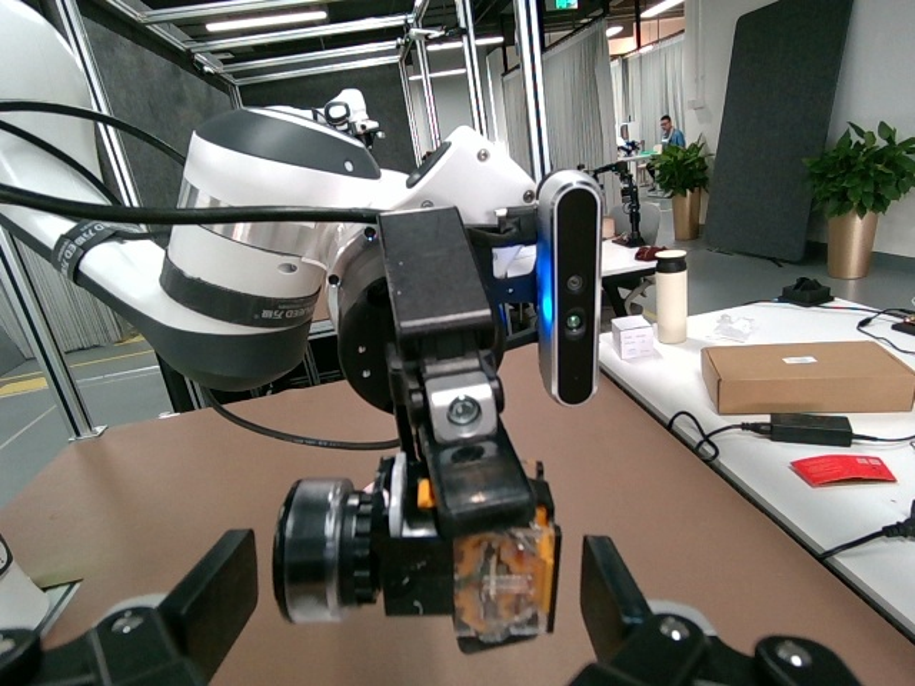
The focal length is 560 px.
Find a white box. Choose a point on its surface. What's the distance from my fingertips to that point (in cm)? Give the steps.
Where the fingertips would meet: at (424, 546), depth ≈ 16.4 cm
White box: at (634, 335), depth ≈ 125.6 cm
Ahead = object depth - fingertip depth = 125.6 - 16.4 = 109.2 cm
Right of the fingertips ≈ 40.4 cm
Down from the fingertips ≈ -8.3 cm
Total distance = √(ahead² + right² + down²) = √(109.2² + 40.4² + (-8.3)²) = 116.7 cm
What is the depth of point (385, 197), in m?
0.290
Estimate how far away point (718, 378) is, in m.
0.963
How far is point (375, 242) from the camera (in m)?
0.273
